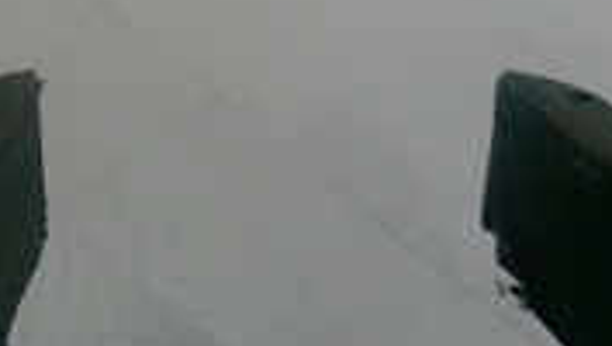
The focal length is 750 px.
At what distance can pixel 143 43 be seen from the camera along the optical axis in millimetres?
203

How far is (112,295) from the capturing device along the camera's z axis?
15.7 centimetres

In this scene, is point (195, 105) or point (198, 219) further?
point (195, 105)

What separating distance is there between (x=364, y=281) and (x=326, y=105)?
52 millimetres

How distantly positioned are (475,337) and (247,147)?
0.067 meters

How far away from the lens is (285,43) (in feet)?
0.699

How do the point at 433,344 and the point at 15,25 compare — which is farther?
the point at 15,25

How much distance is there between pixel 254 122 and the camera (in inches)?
7.61

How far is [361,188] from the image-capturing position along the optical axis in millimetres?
187

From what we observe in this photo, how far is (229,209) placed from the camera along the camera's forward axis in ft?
0.578

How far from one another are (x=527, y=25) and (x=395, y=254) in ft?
0.324

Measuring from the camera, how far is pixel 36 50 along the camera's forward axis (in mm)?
194

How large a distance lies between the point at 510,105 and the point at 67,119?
0.394ft

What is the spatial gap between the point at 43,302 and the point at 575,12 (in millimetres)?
184

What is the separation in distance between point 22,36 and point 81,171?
4.9 cm

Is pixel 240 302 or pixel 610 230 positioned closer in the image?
pixel 610 230

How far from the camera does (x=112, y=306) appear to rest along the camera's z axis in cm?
15.6

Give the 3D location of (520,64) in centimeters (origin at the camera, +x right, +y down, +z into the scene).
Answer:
(6.1, -3.2, 22.6)

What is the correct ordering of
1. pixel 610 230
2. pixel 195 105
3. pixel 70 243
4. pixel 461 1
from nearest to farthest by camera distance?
pixel 610 230 → pixel 70 243 → pixel 195 105 → pixel 461 1

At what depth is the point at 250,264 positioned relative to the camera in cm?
16.9

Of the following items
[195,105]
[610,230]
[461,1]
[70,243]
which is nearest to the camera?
[610,230]

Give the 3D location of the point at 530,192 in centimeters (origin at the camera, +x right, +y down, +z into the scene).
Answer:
(2.6, 0.2, 9.4)

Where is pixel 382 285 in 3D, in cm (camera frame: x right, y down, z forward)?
(1.6, 2.4, 17.2)
